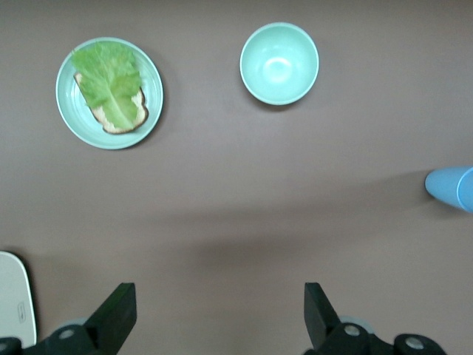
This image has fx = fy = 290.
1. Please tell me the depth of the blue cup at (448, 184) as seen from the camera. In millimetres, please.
Around 482 millimetres
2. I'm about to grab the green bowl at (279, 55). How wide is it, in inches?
Around 5.3 inches
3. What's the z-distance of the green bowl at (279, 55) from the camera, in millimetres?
Around 517 millimetres
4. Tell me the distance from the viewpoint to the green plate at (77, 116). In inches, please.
Around 21.2 inches
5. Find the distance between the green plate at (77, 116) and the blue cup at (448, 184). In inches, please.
Around 26.7 inches
